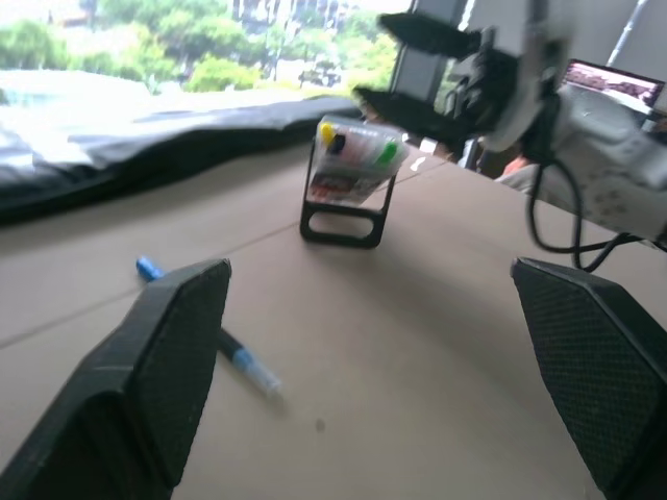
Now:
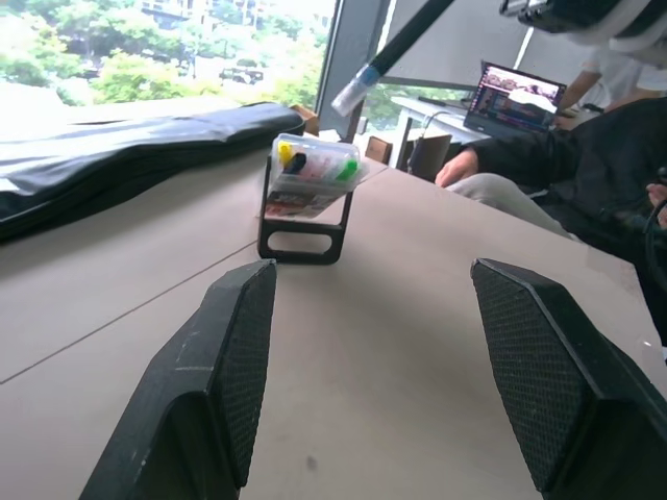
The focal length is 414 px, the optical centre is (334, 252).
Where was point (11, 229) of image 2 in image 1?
[85, 196]
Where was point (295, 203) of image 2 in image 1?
[339, 187]
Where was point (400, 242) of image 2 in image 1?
[448, 234]
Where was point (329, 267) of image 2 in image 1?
[369, 250]
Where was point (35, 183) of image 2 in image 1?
[106, 159]
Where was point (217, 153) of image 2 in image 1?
[274, 140]
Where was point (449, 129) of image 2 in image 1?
hidden
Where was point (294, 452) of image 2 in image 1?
[301, 413]
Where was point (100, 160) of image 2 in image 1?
[164, 141]
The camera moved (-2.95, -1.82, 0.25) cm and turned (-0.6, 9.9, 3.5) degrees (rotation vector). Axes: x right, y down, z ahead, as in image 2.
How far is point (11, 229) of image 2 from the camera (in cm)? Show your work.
Match in image 1: (85, 196)
Lens distortion: too large to triangulate
Depth by eye ~ 28.6 cm
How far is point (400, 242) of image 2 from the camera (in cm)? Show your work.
Match in image 1: (448, 234)
Lens distortion: small
With the camera's turn undone = (448, 234) rotated by (0.6, -9.9, -3.5) degrees = (373, 226)
Parallax in x = 373 - 400 = -27 px
Pixels from centre = 373 - 334 = 39 px
Depth = (focal length * move right - pixels from centre * move ahead) / parallax = (414 * (-2.95) - 39 * 0.25) / (-27) = (-1221.3 - 9.75) / (-27) = -1231.05 / (-27) = 45.6 cm
